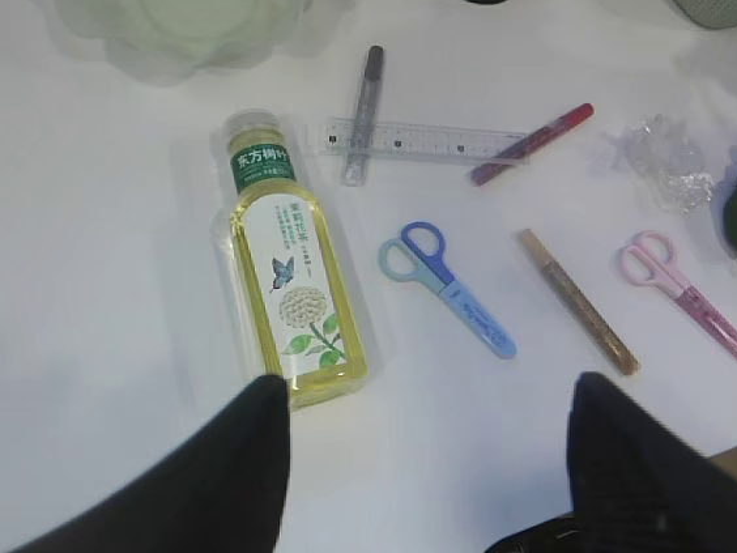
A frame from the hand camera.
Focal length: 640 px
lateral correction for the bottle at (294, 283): left
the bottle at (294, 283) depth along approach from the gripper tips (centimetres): 25.4
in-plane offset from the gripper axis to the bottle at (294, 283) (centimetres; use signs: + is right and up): (-7.9, -8.6)
